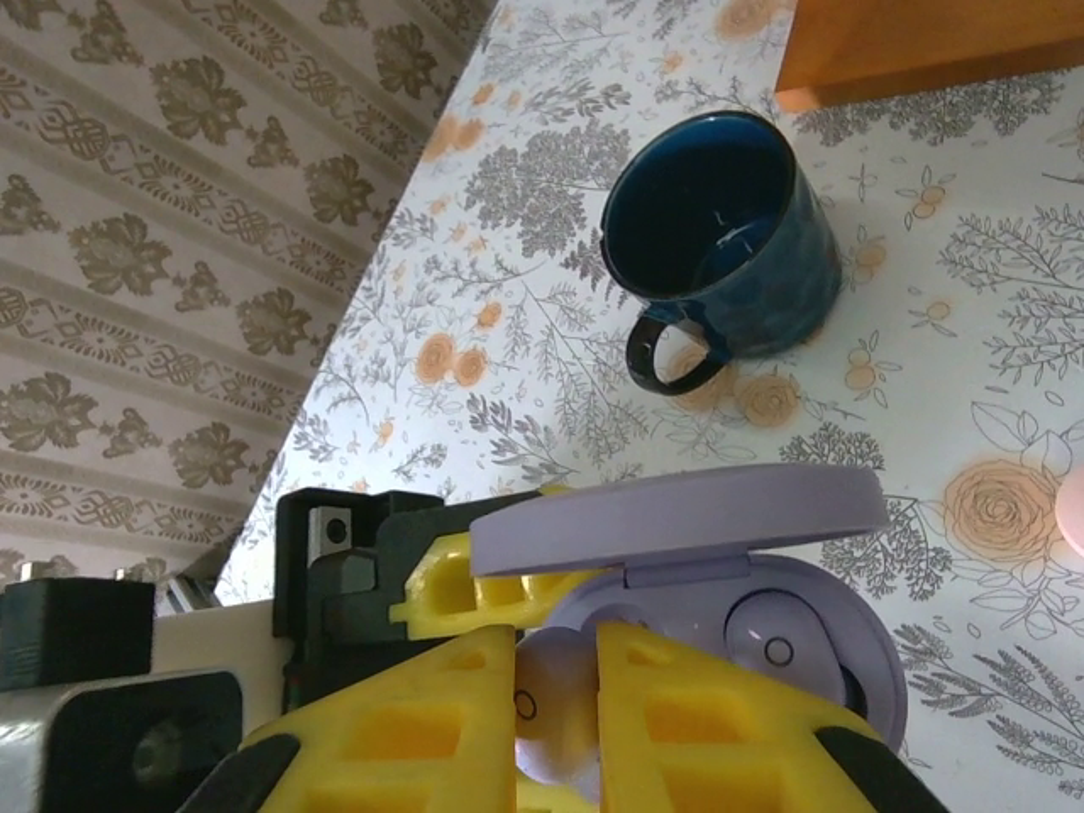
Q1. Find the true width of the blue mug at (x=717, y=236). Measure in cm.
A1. ~8.6 centimetres

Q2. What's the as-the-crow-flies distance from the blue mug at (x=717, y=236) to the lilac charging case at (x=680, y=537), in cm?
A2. ~29.6 centimetres

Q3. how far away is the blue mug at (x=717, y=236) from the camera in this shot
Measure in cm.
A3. ~34.6 centimetres

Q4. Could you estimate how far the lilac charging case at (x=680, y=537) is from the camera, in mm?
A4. ~79 millimetres

